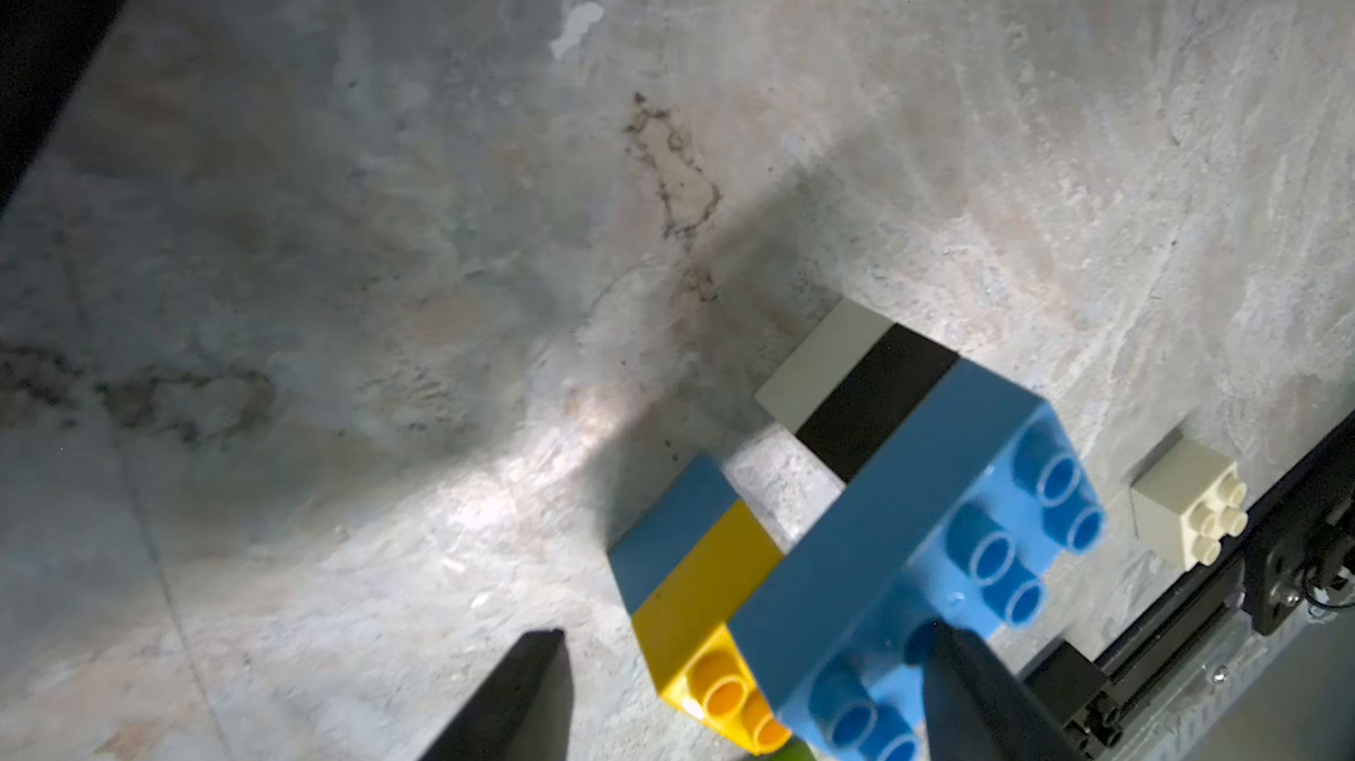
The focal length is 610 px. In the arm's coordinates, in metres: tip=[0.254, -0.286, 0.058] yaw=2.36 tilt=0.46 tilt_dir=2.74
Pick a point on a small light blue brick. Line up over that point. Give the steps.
Small light blue brick: at (943, 535)
Spot straight below the gripper: (737, 644)
Offset right in the picture ≈ 0.031 m
Offset up in the picture ≈ 0.017 m
Picture right, in the arm's axes = (cos(yaw), sin(yaw)) = (cos(2.36), sin(2.36)) = (-0.710, 0.704)
Picture up, in the arm's axes = (-sin(yaw), cos(yaw)) = (-0.704, -0.710)
Move = offset right × picture right + offset up × picture up = 0.031 × (-0.710, 0.704) + 0.017 × (-0.704, -0.710) = (-0.034, 0.010) m
Target = tip + move = (0.254, -0.286) + (-0.034, 0.010) = (0.220, -0.276) m
Distance to move = √((-0.034)² + 0.010²) = 0.035 m
Lined up to begin with (within 0.02 m)? 0.035 ≥ 0.02, so no
